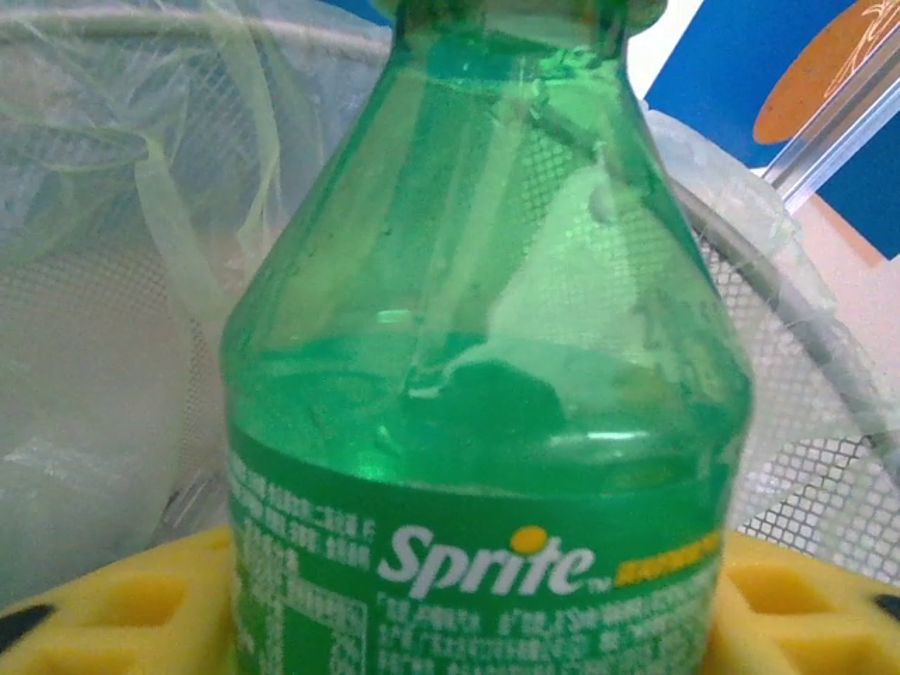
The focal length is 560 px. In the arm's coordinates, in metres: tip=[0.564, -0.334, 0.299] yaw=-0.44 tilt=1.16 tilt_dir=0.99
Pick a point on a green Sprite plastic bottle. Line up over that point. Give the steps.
Green Sprite plastic bottle: pixel (478, 353)
Spot straight below the gripper: (460, 542)
Error right in the image ≈ -0.014 m, after correcting for the viewing angle (in raw pixels, the point is right of the landing spot)
Error up in the image ≈ 0.001 m
Image right, in the arm's axes = (cos(yaw), sin(yaw)) = (cos(-0.44), sin(-0.44)) = (0.905, -0.426)
Image up, in the arm's axes = (-sin(yaw), cos(yaw)) = (0.426, 0.905)
Move = error right × image right + error up × image up = -0.014 × (0.905, -0.426) + 0.001 × (0.426, 0.905) = (-0.012, 0.007) m
Target = tip + move = (0.564, -0.334) + (-0.012, 0.007) = (0.552, -0.327) m
Length of the move = √((-0.012)² + 0.007²) = 0.014 m
Lined up before moving (within 0.02 m)? 0.014 < 0.02, so yes
